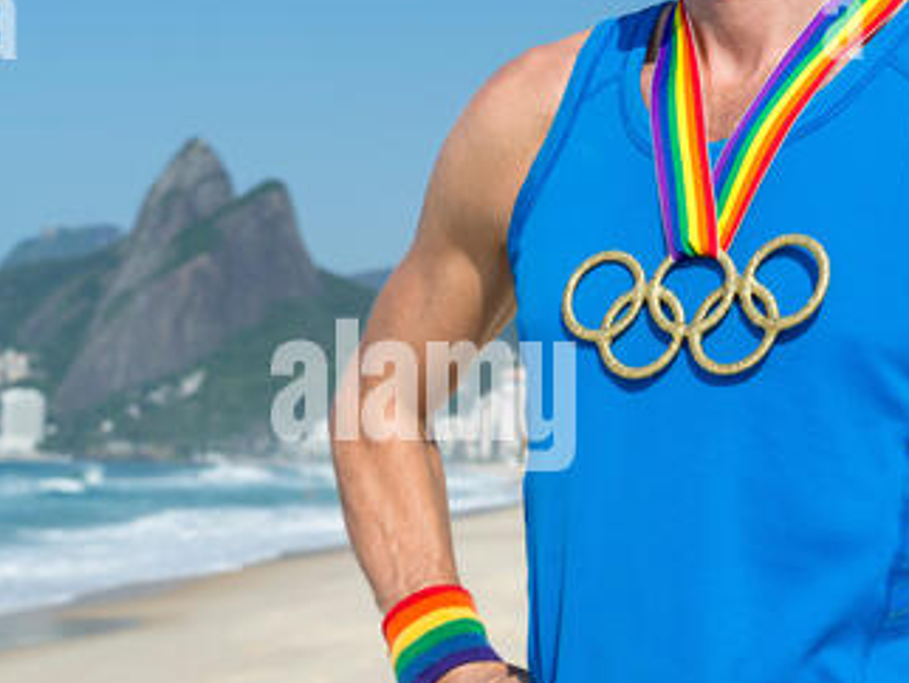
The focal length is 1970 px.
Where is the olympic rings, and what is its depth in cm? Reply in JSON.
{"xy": [701, 317], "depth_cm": 136.6}
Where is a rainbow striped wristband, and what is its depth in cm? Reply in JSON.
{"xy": [433, 639], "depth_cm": 160.7}
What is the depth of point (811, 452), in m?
1.325
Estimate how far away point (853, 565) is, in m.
1.325
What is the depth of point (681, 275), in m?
1.390
